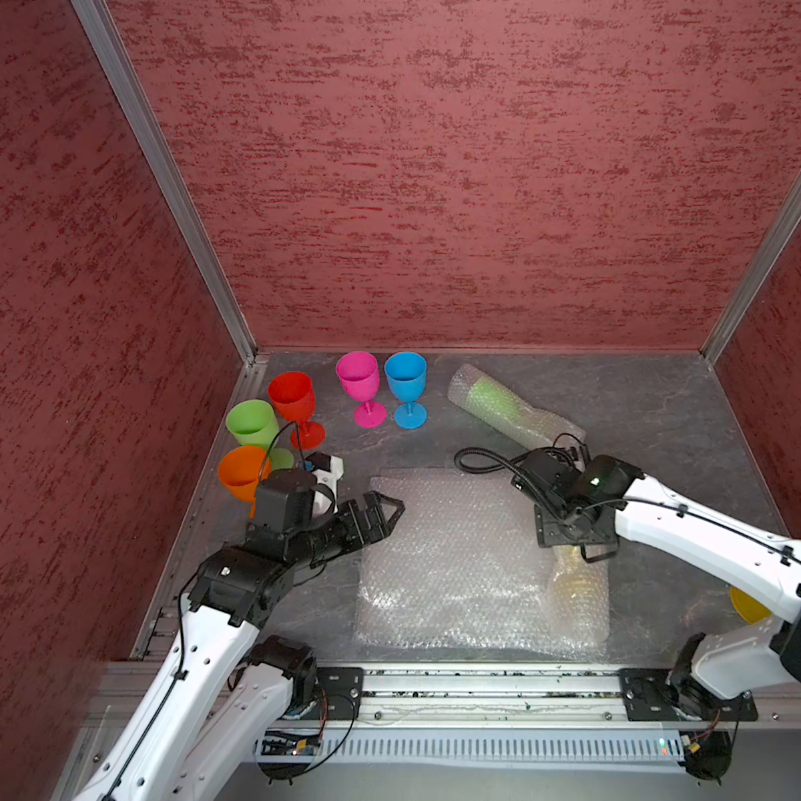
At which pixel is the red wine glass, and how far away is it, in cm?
(292, 398), 92.6 cm
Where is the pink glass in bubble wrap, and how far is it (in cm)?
(359, 374), 99.1 cm
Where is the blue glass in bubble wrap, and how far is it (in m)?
(406, 371), 0.997 m
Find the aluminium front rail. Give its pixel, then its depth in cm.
(434, 693), 77.3 cm
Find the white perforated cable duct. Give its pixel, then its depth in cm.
(659, 743), 72.0 cm
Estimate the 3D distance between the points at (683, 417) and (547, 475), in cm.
64.5
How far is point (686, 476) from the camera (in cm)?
101.5
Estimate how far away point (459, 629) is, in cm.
79.2
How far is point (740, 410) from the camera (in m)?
1.160
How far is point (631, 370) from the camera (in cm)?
120.5
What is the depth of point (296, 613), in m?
0.837
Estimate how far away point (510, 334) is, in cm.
121.9
